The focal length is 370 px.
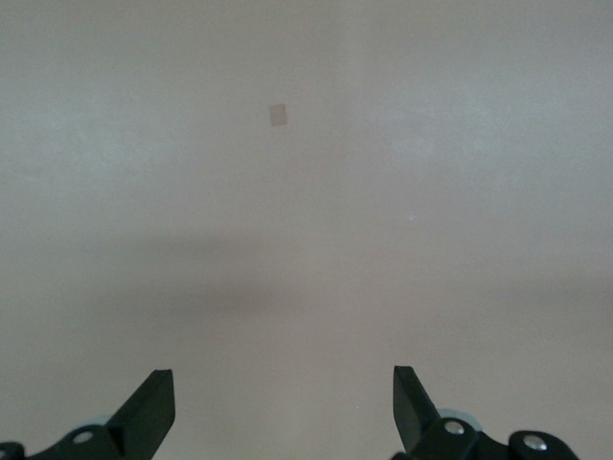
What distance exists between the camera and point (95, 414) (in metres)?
0.626

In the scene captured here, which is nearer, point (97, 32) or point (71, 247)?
point (97, 32)

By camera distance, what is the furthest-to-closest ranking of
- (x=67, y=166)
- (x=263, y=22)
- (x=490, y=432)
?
(x=490, y=432), (x=67, y=166), (x=263, y=22)

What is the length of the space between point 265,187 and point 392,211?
0.190m

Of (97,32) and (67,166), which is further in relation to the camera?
(67,166)

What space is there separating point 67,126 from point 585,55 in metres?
0.742

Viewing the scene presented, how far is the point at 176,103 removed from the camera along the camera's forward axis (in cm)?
53.6

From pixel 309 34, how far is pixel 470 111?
250mm

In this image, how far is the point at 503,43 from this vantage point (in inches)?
19.82

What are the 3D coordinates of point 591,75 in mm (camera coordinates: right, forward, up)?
(387, 505, 218)

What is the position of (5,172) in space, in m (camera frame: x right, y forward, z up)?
(-0.465, 0.563, 0.094)

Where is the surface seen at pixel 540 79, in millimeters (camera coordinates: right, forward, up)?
(320, 509, 215)

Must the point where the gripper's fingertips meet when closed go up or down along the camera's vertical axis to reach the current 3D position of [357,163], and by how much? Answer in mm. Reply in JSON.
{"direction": "up", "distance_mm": 165}

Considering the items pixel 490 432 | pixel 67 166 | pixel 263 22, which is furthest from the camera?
pixel 490 432

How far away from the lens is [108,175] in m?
0.558

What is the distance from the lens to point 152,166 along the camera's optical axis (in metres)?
0.553

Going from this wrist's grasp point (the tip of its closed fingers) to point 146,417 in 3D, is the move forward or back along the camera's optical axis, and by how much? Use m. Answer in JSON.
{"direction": "back", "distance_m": 0.040}

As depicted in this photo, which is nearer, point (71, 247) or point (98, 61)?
point (98, 61)

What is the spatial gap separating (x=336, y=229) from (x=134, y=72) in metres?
0.371

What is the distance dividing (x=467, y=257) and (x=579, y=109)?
25.4 centimetres

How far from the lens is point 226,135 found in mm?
541

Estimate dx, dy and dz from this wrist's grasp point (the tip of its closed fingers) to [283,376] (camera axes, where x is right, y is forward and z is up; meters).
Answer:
(-0.032, 0.435, -0.167)

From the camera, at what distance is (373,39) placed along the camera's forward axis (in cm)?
51.0

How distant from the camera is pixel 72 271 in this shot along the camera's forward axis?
58.5 centimetres

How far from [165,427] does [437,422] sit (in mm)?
100

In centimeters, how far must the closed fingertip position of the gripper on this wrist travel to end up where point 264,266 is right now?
41.1

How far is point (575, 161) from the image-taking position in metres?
0.525
